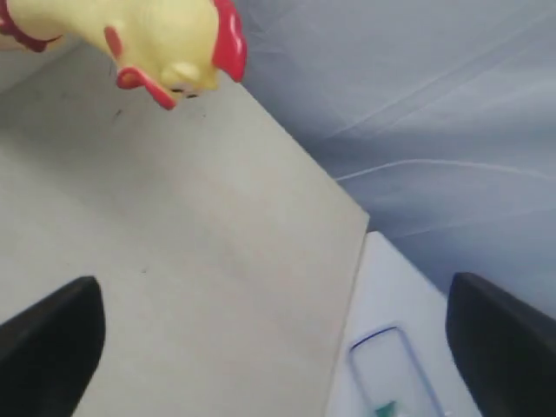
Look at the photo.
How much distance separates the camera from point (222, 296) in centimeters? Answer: About 55.0 centimetres
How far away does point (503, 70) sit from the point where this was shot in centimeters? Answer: About 59.0 centimetres
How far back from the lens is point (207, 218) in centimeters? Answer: About 56.3 centimetres
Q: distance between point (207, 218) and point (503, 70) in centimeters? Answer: About 44.9 centimetres
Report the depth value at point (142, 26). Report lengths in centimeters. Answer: About 20.4 centimetres
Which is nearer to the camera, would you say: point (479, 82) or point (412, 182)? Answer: Point (479, 82)
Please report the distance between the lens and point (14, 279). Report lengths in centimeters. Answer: About 40.1 centimetres
